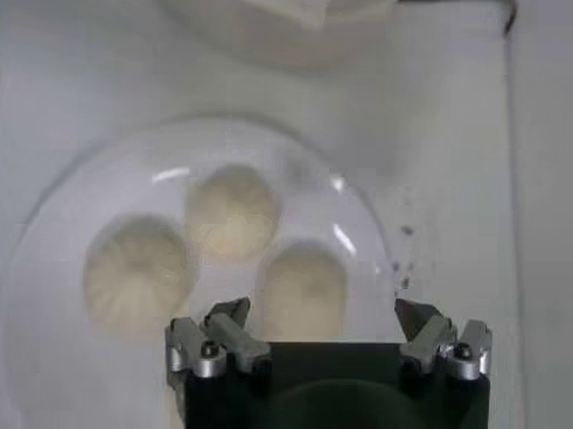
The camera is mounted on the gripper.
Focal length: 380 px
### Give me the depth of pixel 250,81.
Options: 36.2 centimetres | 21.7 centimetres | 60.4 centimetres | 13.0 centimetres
36.2 centimetres

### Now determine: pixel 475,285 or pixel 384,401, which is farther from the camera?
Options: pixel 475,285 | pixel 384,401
pixel 475,285

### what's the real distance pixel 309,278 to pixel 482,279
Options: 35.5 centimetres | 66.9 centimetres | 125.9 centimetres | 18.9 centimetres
18.9 centimetres

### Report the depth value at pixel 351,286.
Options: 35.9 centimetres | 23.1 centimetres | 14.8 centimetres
35.9 centimetres

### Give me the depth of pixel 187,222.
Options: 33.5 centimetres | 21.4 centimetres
33.5 centimetres

